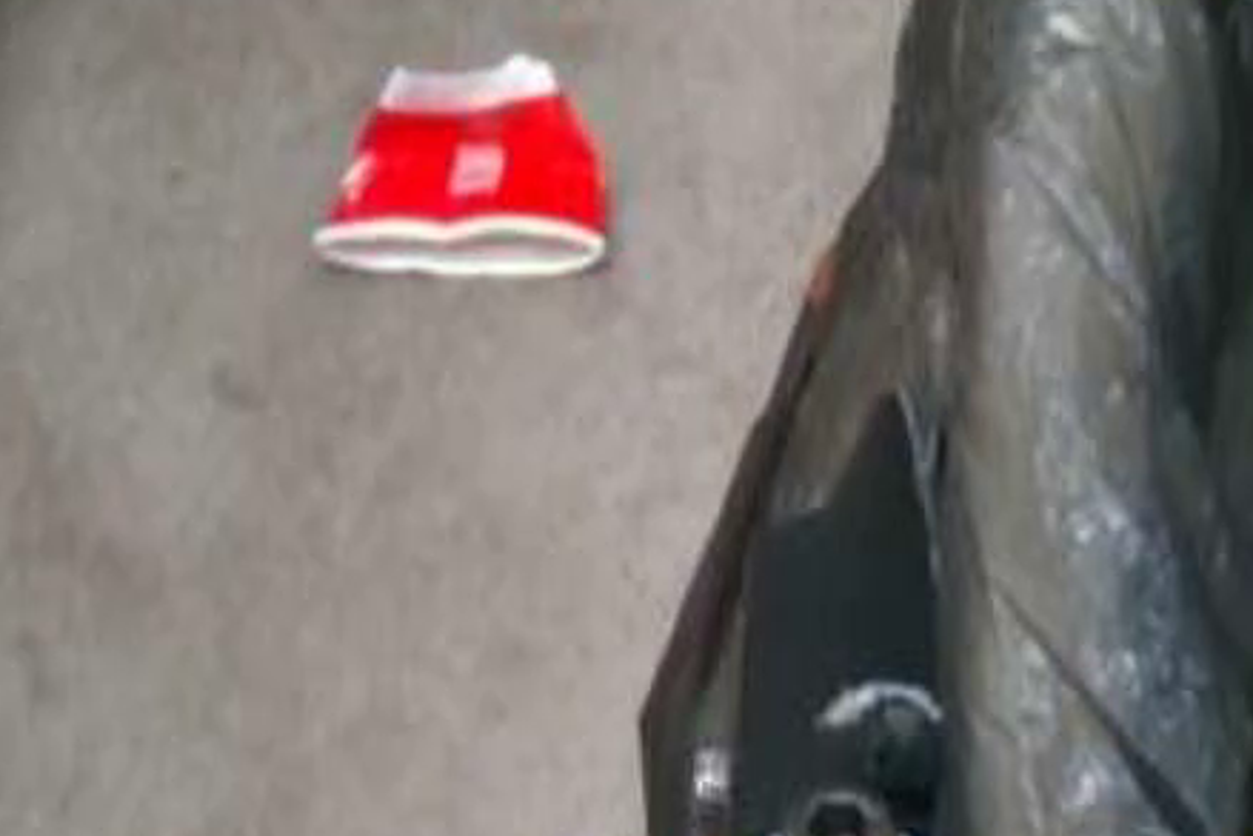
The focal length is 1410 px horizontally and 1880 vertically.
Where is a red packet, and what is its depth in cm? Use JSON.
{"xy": [469, 181], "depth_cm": 78.1}
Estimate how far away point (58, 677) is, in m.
0.612
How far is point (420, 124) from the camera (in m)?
0.796
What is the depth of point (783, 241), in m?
0.782
